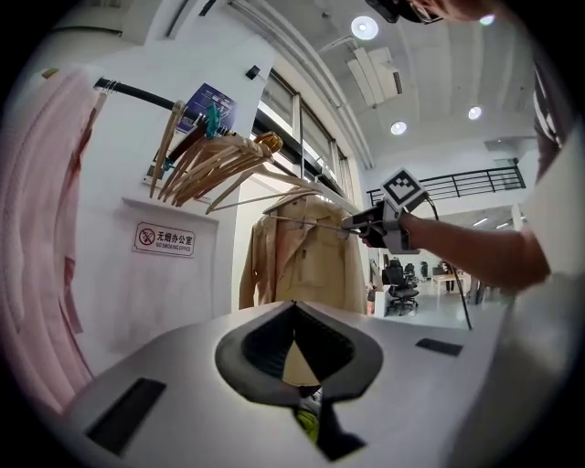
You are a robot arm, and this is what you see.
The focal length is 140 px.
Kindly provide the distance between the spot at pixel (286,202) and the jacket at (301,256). about 10.2 inches
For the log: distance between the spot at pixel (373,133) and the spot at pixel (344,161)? about 59.6 inches
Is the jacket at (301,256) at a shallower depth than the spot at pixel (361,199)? yes
